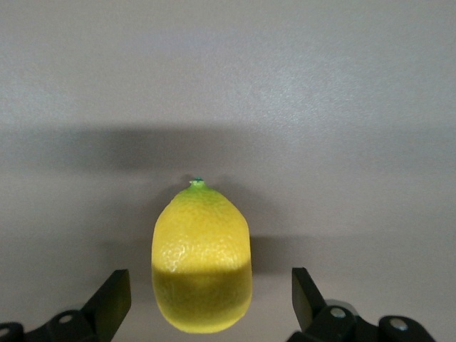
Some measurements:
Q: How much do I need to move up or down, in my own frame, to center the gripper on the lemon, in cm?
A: Shift 1.8 centimeters up to line up.
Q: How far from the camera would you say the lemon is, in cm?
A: 13.3 centimeters, roughly.
